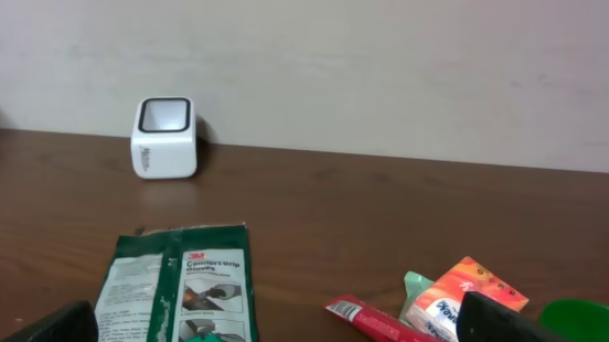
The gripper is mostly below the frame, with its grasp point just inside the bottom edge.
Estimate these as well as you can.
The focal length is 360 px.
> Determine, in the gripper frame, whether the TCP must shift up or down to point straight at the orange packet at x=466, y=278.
down
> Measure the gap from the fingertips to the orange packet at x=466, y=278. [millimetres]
235
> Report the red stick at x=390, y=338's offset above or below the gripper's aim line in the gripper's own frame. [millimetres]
135 down
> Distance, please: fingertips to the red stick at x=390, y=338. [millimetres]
205
